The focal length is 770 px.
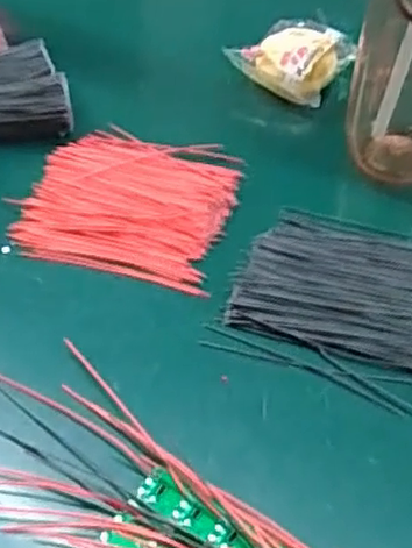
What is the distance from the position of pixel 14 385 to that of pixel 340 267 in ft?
0.642

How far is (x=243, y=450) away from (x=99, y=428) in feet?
0.243

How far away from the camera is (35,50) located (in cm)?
56.6

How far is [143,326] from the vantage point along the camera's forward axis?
430 millimetres

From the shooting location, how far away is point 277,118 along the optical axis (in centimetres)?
57.8

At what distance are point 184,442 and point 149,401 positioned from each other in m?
0.030

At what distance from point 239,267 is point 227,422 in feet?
0.323

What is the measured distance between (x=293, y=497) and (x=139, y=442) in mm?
81

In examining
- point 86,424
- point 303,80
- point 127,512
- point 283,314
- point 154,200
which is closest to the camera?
point 127,512

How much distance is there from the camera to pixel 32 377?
40.5 centimetres

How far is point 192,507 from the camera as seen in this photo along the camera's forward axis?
1.148 ft

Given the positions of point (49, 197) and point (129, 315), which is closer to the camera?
point (129, 315)

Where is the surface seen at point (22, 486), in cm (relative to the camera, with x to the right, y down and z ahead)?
(-8.8, 10.3, 36.2)

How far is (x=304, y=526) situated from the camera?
357mm

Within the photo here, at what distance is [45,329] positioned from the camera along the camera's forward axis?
42.7cm

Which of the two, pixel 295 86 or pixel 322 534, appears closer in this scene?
pixel 322 534

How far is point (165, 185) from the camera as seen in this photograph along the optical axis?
1.630ft

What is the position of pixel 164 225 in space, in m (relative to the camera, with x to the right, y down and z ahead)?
(-0.026, -0.030, 0.474)

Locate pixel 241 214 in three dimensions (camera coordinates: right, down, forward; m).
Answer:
(0.022, -0.037, 0.489)

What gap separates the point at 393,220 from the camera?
19.13 inches

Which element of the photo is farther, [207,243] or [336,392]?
[207,243]

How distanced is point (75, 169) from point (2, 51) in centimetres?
12.6

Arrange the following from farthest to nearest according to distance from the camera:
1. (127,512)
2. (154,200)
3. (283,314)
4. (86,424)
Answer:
(154,200) → (283,314) → (86,424) → (127,512)
